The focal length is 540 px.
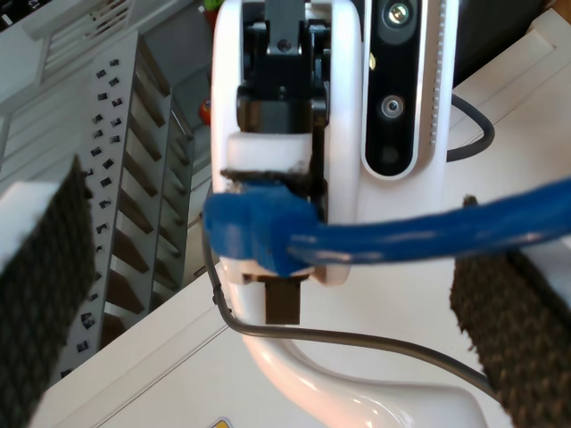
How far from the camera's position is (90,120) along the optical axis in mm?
3376

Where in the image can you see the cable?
(401, 235)

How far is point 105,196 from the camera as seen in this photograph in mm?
3370

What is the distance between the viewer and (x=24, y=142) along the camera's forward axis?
11.159 feet

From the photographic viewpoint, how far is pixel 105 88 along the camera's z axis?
3383mm

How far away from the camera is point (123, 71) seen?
3381mm

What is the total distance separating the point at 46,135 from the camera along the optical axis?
3.39 meters
